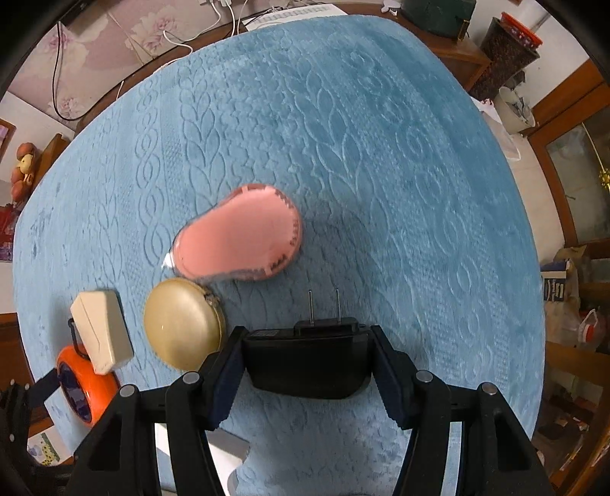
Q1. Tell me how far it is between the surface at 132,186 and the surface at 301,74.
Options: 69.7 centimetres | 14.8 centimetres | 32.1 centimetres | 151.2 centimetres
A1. 14.8 centimetres

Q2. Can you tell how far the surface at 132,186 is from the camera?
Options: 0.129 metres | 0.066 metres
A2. 0.129 metres

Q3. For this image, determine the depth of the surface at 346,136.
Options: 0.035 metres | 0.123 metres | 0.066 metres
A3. 0.123 metres

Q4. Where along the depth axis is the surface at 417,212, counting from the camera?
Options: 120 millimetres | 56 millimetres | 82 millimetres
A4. 120 millimetres

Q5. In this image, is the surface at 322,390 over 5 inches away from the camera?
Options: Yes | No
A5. No

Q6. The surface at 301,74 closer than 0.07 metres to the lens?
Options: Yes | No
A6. No

